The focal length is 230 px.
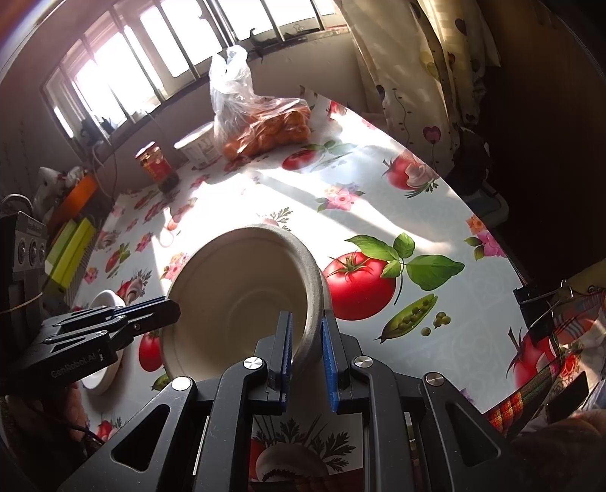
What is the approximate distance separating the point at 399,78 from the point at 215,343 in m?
0.57

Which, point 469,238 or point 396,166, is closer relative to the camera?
point 469,238

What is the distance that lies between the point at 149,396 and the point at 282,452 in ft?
0.57

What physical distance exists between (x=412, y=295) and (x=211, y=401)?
0.16 m

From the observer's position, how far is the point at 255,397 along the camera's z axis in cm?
6.8

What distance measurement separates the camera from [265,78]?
54.1cm

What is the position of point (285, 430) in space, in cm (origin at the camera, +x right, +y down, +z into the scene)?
(-1.3, 13.0, 13.9)

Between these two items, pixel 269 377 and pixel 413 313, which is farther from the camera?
pixel 413 313

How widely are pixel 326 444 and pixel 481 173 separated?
733 millimetres

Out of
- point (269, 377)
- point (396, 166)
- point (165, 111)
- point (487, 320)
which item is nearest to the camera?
point (269, 377)

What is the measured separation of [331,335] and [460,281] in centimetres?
13.5

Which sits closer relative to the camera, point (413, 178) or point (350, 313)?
point (350, 313)

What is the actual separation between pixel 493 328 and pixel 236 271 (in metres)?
0.21

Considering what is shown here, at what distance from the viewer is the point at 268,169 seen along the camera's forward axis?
1.254 feet

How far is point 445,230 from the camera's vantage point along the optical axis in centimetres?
19.3

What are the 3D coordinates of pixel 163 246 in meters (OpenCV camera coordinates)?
(-0.243, -0.018, 0.355)

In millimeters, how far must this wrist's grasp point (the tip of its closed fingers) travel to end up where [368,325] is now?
68

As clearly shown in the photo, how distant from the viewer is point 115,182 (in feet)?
2.13

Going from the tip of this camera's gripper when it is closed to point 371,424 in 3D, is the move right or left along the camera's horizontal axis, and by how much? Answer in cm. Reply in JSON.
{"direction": "right", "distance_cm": 1.8}

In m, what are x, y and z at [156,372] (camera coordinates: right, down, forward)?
(-0.168, 0.133, 0.205)

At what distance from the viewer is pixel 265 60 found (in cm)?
50.1

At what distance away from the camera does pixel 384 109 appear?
1.417 feet

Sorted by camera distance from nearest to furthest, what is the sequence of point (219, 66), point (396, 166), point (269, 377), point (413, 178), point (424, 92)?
point (269, 377)
point (413, 178)
point (396, 166)
point (219, 66)
point (424, 92)

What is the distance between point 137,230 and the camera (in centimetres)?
46.2

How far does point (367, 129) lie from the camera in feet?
1.06

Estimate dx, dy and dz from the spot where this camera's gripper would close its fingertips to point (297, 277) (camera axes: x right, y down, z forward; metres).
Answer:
(-0.005, -0.023, 0.034)

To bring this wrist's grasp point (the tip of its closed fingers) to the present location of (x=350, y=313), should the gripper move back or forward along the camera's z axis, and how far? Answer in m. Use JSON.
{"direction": "forward", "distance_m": 0.053}
